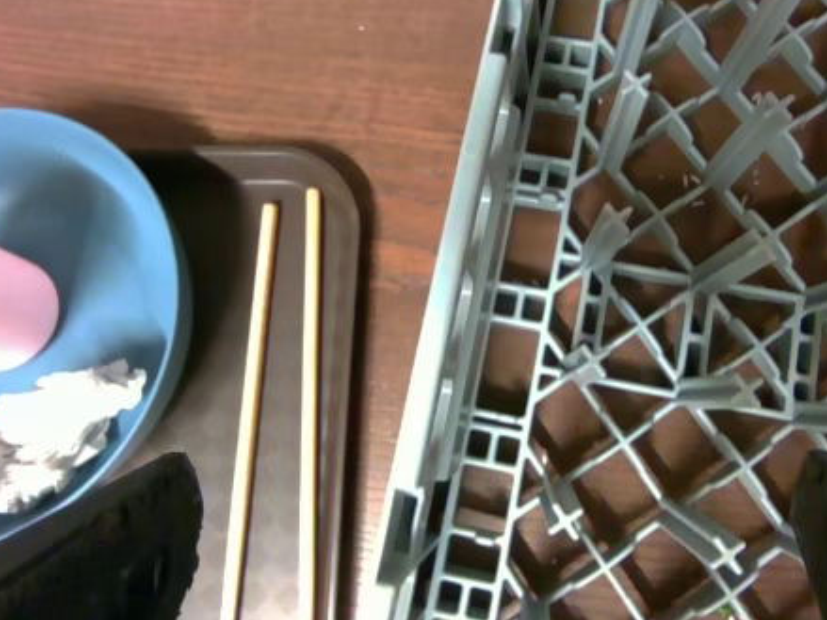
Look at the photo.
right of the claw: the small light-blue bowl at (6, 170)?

Nope

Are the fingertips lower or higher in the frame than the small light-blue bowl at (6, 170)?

Lower

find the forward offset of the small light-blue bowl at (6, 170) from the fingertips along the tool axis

Roughly 23.4 cm

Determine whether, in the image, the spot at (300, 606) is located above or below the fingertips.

Below

